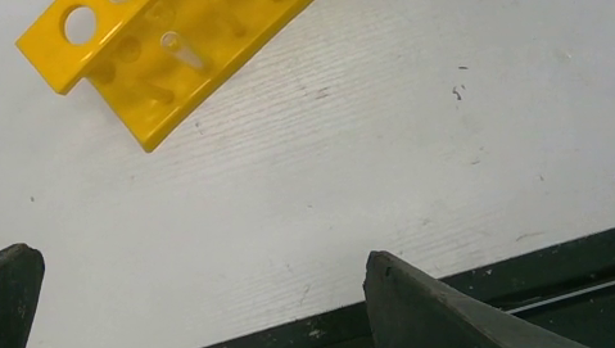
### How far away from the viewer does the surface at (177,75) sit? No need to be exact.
36 centimetres

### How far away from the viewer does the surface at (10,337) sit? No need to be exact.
12 centimetres

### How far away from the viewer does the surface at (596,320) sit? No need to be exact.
37 centimetres

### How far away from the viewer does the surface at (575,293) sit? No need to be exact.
37 centimetres

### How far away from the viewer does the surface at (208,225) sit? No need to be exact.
38 centimetres

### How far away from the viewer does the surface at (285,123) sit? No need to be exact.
37 centimetres

